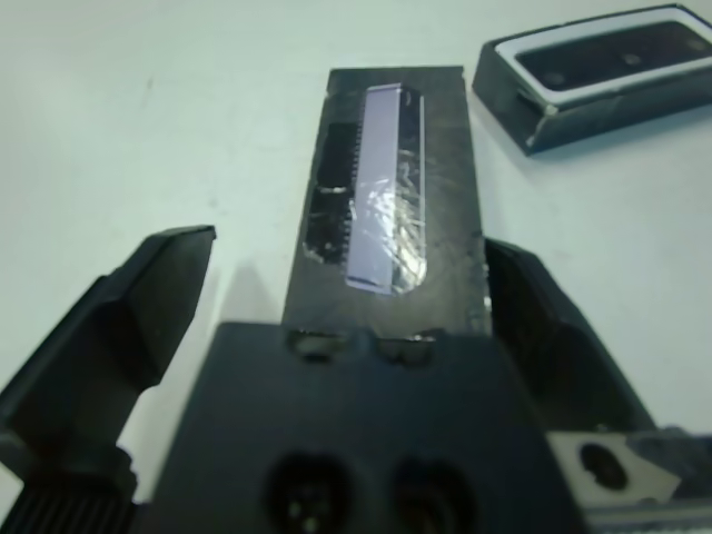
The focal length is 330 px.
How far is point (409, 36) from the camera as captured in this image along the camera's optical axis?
18.0 centimetres

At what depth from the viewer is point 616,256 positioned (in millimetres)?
111

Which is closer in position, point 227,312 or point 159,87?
point 227,312

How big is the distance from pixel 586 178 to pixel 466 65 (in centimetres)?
8.3

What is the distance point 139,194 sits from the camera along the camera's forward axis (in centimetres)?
14.9

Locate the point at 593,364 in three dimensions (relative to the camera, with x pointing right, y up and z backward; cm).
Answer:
(4.9, -1.8, -6.3)

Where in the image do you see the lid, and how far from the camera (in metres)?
(388,210), 0.095 metres

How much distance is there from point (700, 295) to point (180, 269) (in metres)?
0.16

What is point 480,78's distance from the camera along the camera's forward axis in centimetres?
14.5

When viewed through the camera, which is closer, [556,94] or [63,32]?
[556,94]

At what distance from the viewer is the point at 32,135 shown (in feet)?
0.59

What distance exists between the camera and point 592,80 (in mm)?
121

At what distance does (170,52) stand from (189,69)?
0.083ft

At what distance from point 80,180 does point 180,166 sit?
51mm

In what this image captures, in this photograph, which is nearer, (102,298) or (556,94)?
(102,298)

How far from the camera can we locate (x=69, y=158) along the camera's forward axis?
16.6 cm

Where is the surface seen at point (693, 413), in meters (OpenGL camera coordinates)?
(0.102, -0.041, -0.089)

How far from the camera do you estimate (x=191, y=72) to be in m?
0.19
